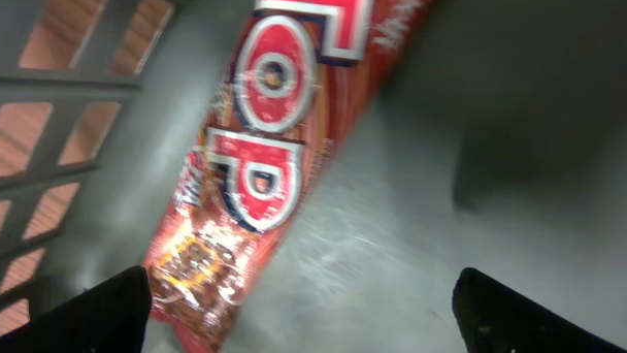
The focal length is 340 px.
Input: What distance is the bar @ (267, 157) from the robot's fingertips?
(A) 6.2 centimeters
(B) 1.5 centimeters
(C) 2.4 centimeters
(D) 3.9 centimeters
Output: (D) 3.9 centimeters
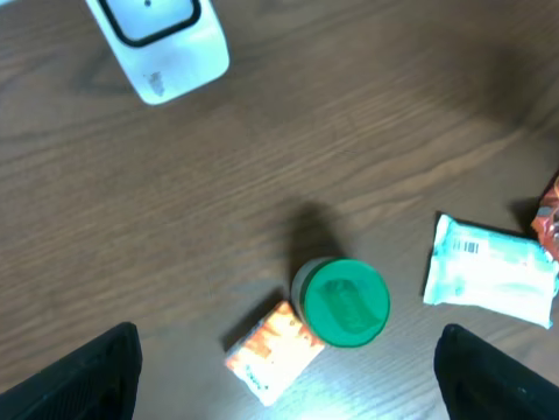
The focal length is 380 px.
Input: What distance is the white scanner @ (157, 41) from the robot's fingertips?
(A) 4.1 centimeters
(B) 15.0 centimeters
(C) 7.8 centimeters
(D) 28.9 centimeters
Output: (D) 28.9 centimeters
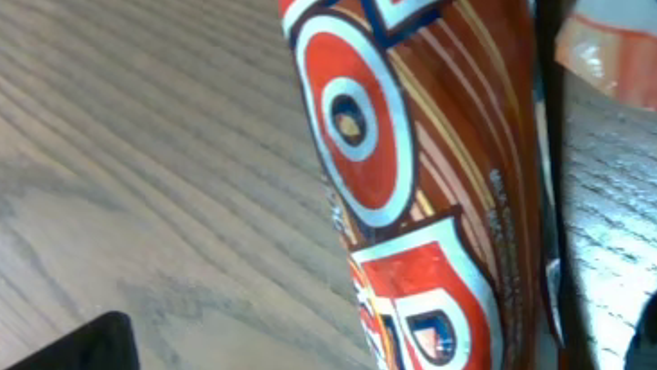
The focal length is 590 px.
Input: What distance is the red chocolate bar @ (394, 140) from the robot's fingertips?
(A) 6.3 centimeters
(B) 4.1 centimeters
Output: (B) 4.1 centimeters
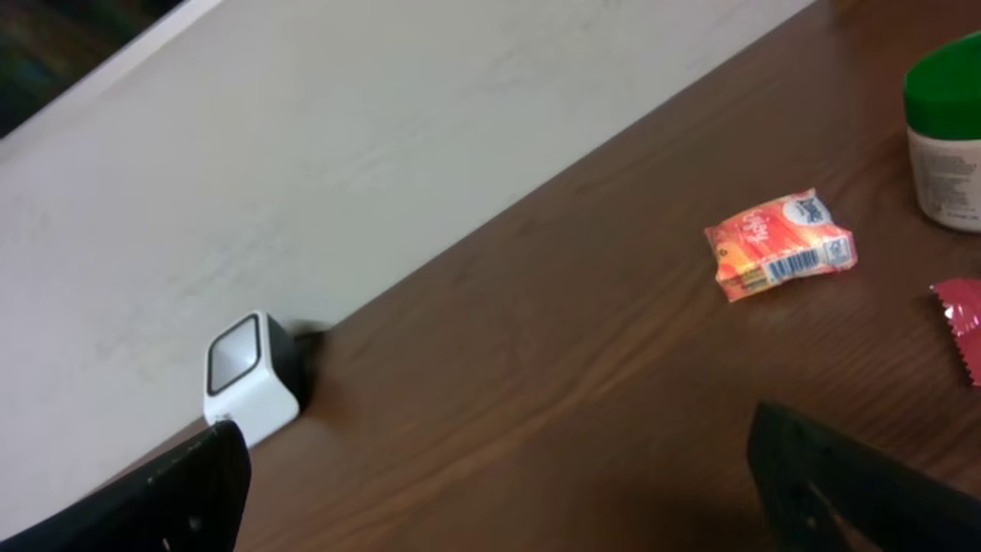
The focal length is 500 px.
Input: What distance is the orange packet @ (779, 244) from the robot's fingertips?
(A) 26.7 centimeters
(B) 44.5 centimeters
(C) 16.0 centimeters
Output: (A) 26.7 centimeters
